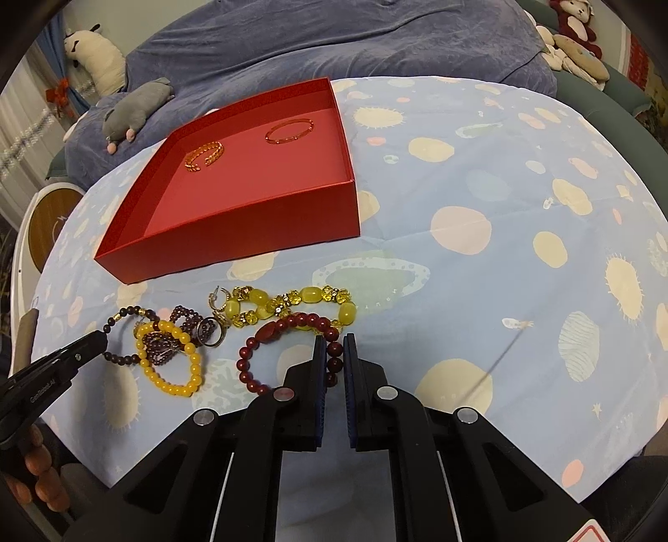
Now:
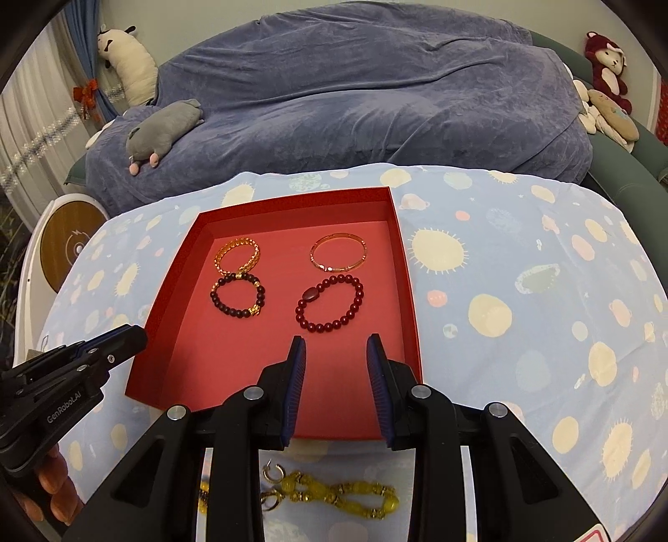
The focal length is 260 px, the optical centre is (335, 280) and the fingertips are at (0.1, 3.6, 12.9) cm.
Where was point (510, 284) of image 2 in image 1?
[450, 132]
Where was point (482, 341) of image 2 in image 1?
[423, 165]
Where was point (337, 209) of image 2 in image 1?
[286, 104]
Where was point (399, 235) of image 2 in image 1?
[337, 109]
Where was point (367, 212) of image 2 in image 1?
[313, 101]
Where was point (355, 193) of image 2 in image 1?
[299, 88]
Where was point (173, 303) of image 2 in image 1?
[148, 193]
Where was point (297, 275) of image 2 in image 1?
[254, 152]
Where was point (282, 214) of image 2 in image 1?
[239, 116]
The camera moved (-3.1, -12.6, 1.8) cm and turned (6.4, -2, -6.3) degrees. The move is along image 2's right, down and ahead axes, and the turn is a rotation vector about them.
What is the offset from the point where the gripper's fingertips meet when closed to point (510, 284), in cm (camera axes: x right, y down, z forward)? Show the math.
Same point in image 1: (450, 132)
Lens distortion: too large to triangulate
Estimated depth ≈ 22.6 cm
Right of the camera ≈ 18.2 cm
Down from the camera ≈ 0.4 cm
Offset = (right, down, depth) − fingertips = (18.2, 0.4, 22.6) − (0.1, 3.6, 12.9) = (18.1, -3.2, 9.7) cm
Between the fingers? no
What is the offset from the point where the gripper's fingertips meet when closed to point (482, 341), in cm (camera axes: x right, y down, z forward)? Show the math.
Same point in image 1: (423, 165)
Lens distortion: too large to triangulate
Estimated depth ≈ 19.8 cm
Right of the camera ≈ 12.9 cm
Down from the camera ≈ 5.4 cm
Offset = (right, down, depth) − fingertips = (12.9, 5.4, 19.8) − (0.1, 3.6, 12.9) = (12.8, 1.8, 6.9) cm
Between the fingers? no
